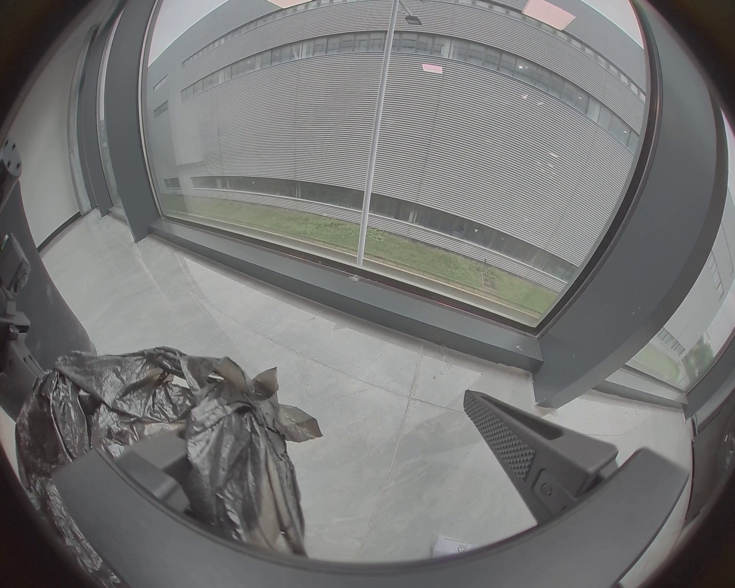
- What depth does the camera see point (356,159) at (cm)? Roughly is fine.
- 29 cm
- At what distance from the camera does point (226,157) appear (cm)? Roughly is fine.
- 35 cm
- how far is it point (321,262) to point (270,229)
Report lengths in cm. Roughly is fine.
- 16 cm
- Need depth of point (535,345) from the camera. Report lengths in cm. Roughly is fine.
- 33 cm
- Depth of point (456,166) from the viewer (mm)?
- 252 mm
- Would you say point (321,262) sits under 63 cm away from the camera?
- yes
